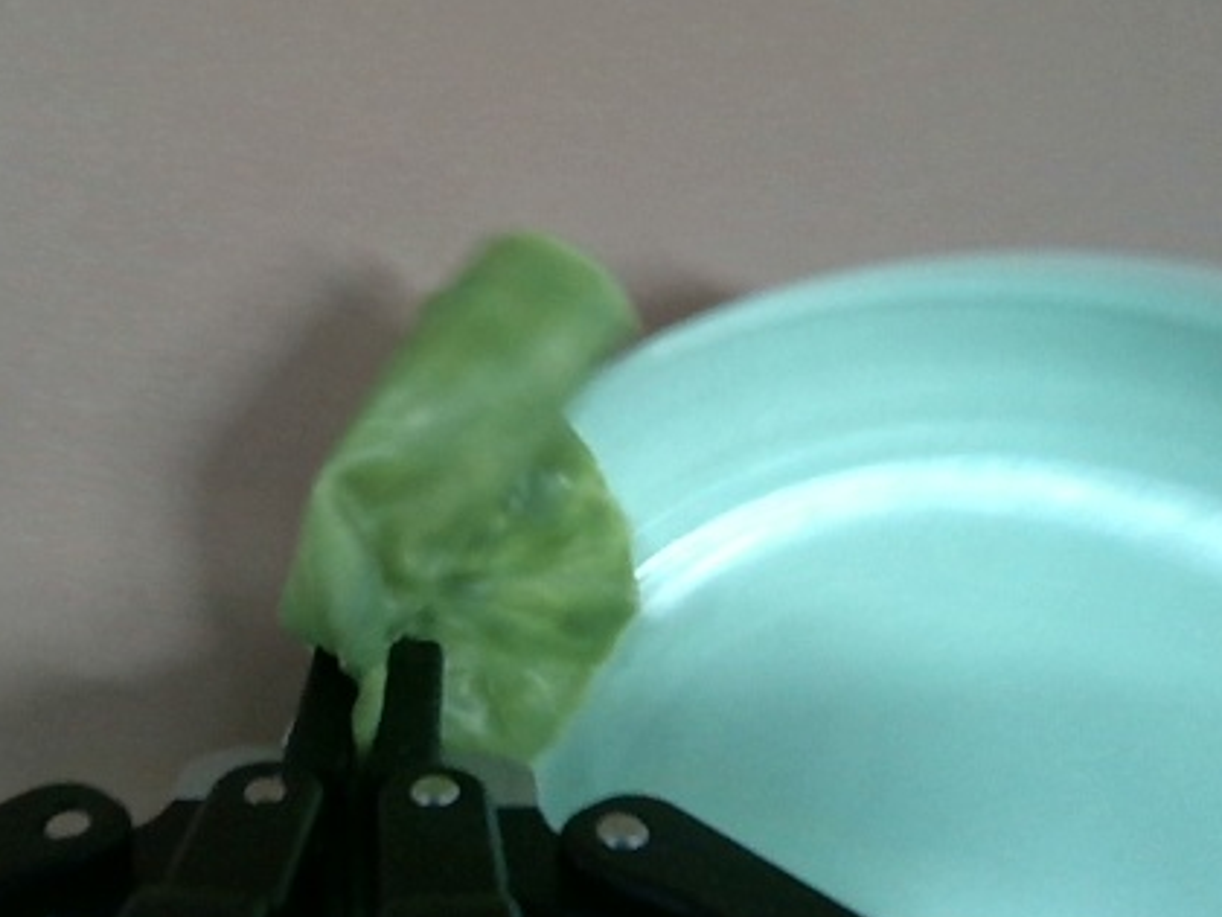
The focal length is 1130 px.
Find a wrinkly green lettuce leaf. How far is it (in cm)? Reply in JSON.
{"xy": [461, 519], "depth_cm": 15.2}
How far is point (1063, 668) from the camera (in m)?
0.203
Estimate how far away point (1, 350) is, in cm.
15.8
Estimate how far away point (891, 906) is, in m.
0.184
